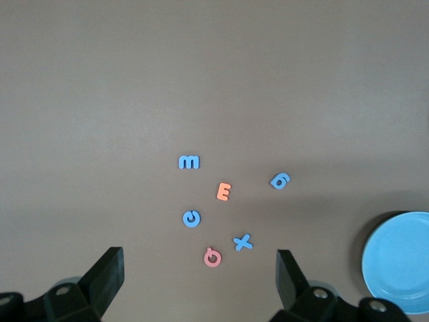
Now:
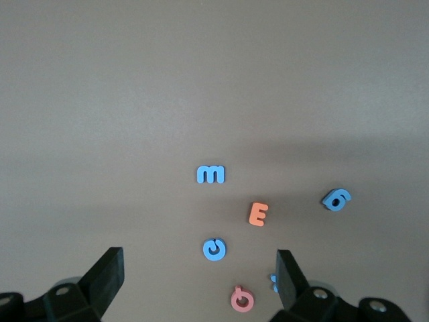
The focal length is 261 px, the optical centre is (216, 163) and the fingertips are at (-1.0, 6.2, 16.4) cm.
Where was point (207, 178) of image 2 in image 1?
[186, 164]
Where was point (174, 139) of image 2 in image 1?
[162, 136]
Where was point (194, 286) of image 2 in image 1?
[176, 248]
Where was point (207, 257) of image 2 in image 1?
[186, 225]
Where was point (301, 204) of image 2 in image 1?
[255, 184]
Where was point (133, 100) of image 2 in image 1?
[133, 108]
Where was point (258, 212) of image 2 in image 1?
[223, 190]
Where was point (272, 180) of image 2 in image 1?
[234, 166]
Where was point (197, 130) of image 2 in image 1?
[179, 129]
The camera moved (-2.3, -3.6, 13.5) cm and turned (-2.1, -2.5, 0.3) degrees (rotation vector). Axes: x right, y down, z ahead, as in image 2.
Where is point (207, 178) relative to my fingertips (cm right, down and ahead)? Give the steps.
Match in image 1: (186, 164)
Lens distortion: small
With the camera's turn undone = (186, 164) rotated by (2.1, 2.5, -0.3) degrees = (197, 155)
Disparity in y = 155 − 178 = -23 px
Pixels from centre = 155 − 163 = -8 px
Depth = (focal length × move down − pixels from centre × move ahead) / disparity = (261 × (-3.6) − (-8) × 13.5) / (-23) = (-939.6 − (-108)) / (-23) = -831.6 / (-23) = 36.2 cm
Right of the camera = (x − centre x) × depth / focal length = (207 − 216) × 36.2 / 261 = -1.2 cm
Down from the camera = (y − centre y) × depth / focal length = (178 − 163) × 36.2 / 261 = 2.1 cm
From the fingertips = (right, down, depth) − fingertips = (-1.2, 2.1, 36.2) − (-1.0, 6.2, 16.4) = (-0.2, -4.1, 19.8) cm
Is that point where the fingertips would close? no
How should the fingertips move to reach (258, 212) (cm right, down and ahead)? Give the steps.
Match in image 1: (223, 190)
Lens distortion: small
With the camera's turn undone = (223, 190) rotated by (2.1, 2.5, -0.3) degrees = (234, 180)
Disparity in y = 180 − 212 = -32 px
Pixels from centre = 180 − 163 = 17 px
Depth = (focal length × move down − pixels from centre × move ahead) / disparity = (261 × (-3.6) − 17 × 13.5) / (-32) = (-939.6 − 229.5) / (-32) = -1169.1 / (-32) = 36.5 cm
Right of the camera = (x − centre x) × depth / focal length = (258 − 216) × 36.5 / 261 = 5.9 cm
Down from the camera = (y − centre y) × depth / focal length = (212 − 163) × 36.5 / 261 = 6.9 cm
From the fingertips = (right, down, depth) − fingertips = (5.9, 6.9, 36.5) − (-1.0, 6.2, 16.4) = (6.9, 0.7, 20.1) cm
Is that point where the fingertips would close? no
